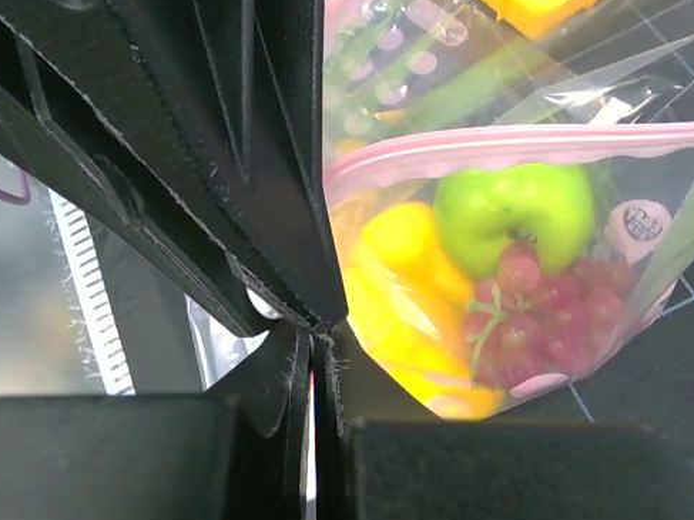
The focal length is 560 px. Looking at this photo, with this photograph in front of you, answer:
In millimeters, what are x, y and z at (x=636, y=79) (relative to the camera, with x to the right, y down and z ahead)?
(235, -147, 456)

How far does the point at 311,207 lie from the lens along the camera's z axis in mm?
116

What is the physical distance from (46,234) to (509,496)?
54.4 cm

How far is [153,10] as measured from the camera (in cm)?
7.7

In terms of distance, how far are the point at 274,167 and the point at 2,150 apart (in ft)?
0.150

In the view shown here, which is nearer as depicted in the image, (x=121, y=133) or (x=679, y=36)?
(x=121, y=133)

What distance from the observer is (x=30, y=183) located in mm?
513

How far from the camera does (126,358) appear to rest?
17.62 inches

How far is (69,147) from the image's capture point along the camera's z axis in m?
0.083

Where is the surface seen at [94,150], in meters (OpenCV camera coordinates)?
(-0.039, -0.017, 0.084)

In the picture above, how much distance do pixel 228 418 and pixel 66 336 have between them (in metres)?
0.485

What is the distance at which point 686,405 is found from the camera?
382 millimetres

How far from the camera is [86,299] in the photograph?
46.9 cm

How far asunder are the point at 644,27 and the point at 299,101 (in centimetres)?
46.8

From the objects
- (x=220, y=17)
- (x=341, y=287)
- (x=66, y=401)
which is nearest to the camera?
(x=66, y=401)

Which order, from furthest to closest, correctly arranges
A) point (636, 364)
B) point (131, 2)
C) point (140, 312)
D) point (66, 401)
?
point (140, 312)
point (636, 364)
point (131, 2)
point (66, 401)

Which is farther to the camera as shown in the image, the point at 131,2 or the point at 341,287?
the point at 341,287

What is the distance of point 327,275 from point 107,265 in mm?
412

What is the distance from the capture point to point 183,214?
0.098 m

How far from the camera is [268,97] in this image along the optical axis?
110mm

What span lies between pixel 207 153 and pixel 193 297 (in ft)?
0.121

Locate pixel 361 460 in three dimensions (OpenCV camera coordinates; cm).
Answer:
(0.1, 1.3, 3.6)
